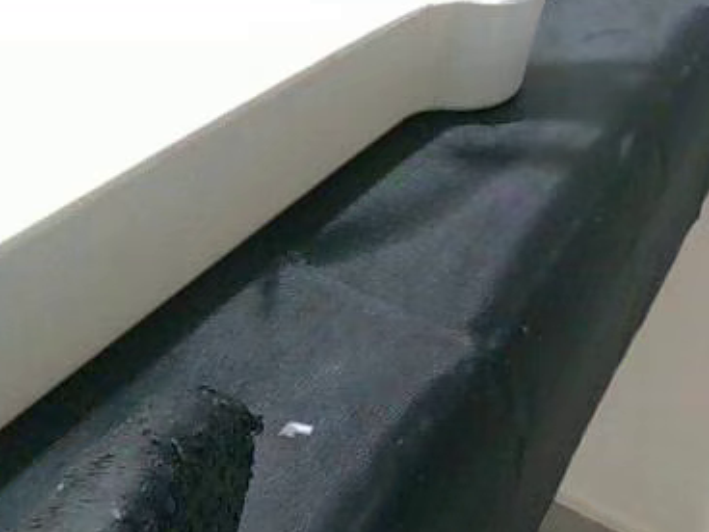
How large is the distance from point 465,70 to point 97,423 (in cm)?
15.6

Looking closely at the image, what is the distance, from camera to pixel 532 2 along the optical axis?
232mm

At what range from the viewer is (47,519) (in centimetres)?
6.9

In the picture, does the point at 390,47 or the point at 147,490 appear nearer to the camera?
the point at 147,490

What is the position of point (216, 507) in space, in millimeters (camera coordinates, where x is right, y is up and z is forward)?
(-16, -27, 86)

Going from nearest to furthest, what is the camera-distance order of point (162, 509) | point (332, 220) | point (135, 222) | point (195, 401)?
point (162, 509) → point (195, 401) → point (135, 222) → point (332, 220)

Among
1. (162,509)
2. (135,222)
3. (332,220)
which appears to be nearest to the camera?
(162,509)

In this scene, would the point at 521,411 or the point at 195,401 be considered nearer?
the point at 195,401

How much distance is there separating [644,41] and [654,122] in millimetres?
57

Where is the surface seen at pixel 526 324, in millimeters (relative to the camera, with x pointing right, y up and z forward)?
(44, -15, 195)

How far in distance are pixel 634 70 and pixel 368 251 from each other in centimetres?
15.7

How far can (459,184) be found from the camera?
0.228 metres

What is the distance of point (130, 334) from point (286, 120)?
6.7 centimetres

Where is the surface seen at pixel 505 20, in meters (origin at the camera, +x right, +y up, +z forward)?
(0.045, 0.073, 0.234)

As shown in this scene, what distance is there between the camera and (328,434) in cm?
15.4

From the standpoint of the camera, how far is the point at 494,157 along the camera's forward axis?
0.787ft

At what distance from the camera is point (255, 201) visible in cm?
20.2

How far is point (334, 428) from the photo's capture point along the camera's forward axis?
15.5 centimetres

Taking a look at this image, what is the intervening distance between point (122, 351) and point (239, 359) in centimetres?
2.5

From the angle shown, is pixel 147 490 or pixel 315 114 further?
pixel 315 114

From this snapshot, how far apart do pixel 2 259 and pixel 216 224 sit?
0.060m

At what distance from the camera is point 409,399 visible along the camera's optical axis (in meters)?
0.163

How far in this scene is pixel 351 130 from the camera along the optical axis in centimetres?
22.9
